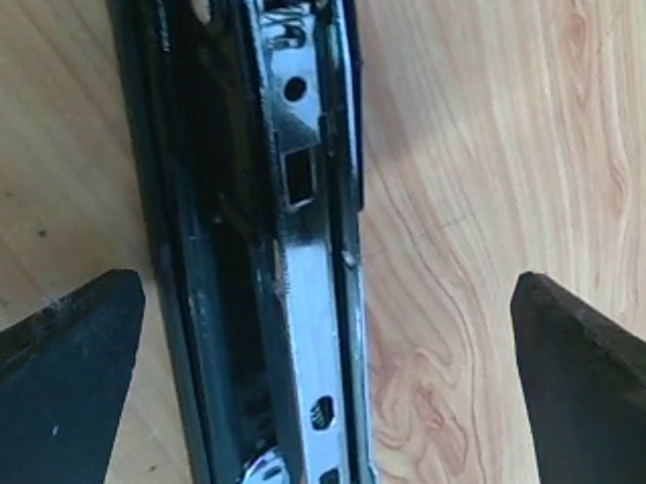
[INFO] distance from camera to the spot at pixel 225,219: 14.5 centimeters
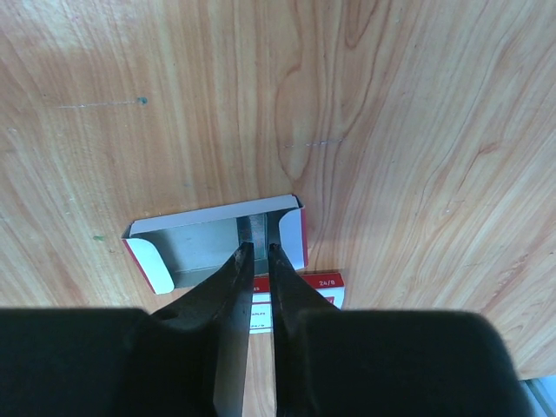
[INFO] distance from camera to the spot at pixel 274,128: 11.8 centimeters
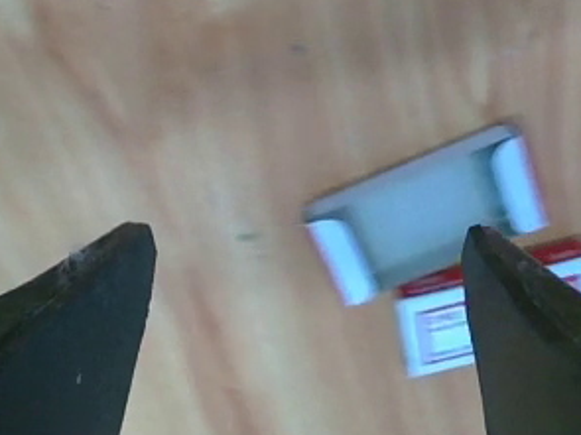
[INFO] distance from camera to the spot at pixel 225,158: 23.1 centimeters
